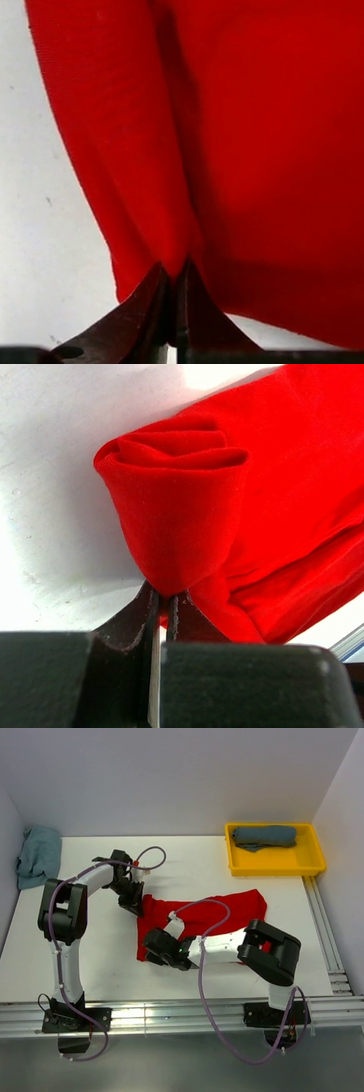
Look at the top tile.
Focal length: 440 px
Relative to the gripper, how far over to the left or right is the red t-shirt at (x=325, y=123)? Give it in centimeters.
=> right: 4 centimeters
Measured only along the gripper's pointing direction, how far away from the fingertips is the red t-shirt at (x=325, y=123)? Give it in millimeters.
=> roughly 5 millimeters
